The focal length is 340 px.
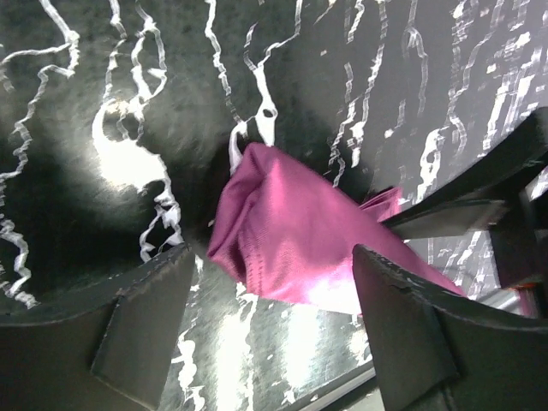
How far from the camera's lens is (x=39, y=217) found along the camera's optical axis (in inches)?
4.47

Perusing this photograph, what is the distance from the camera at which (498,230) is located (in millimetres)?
198

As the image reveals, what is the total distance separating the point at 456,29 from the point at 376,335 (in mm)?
221

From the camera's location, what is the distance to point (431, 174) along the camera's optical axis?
265mm

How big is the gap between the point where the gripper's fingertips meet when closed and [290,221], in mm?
16

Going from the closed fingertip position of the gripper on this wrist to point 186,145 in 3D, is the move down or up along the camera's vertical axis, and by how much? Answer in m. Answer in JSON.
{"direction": "up", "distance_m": 0.045}

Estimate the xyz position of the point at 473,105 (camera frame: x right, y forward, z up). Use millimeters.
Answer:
(164, 273, 85)

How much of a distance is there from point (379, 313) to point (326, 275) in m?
0.05

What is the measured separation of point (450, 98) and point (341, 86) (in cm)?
12.1

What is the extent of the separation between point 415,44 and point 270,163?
13.4 cm

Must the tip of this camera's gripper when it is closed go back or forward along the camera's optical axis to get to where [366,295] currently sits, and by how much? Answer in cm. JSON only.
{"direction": "back", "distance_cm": 2.3}

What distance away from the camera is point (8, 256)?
0.366ft

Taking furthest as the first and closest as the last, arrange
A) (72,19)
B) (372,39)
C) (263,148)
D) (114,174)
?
(372,39)
(263,148)
(114,174)
(72,19)

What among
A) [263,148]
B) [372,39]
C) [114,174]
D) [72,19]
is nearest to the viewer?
[72,19]

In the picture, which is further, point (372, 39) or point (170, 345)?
point (372, 39)

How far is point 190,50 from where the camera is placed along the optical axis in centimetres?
12.7

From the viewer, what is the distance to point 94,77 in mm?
111

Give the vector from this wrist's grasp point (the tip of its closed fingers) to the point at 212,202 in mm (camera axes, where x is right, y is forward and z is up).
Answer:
(-27, 4, 22)

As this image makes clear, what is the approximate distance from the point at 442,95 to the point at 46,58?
0.24 metres

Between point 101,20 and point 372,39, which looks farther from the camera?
point 372,39

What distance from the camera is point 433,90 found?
0.23 metres

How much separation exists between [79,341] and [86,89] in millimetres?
85

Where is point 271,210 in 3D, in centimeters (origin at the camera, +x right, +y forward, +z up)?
(-0.2, 14.5, -0.1)

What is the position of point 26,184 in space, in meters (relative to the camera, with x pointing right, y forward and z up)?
(-0.082, 0.109, 0.008)

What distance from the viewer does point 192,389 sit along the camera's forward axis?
7.05 inches

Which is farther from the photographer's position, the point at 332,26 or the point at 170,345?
the point at 332,26

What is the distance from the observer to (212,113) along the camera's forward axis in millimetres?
140
